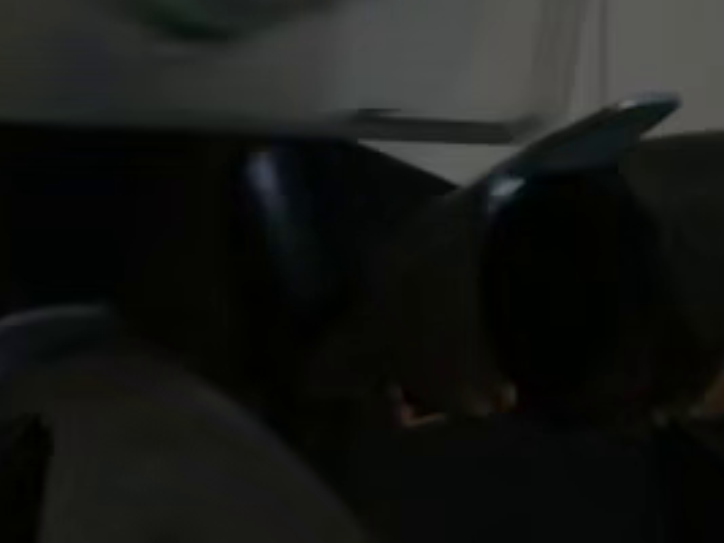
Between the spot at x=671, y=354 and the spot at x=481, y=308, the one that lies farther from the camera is the spot at x=481, y=308.
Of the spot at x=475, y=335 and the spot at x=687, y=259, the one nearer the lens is the spot at x=687, y=259.
